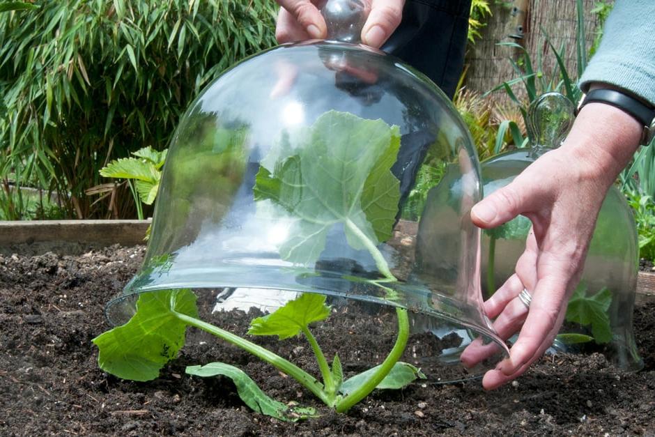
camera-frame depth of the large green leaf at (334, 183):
28.1 inches
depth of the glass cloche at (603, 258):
40.1 inches
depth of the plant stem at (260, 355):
31.3 inches
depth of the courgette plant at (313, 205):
28.0 inches
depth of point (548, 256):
31.2 inches
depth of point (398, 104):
30.2 inches
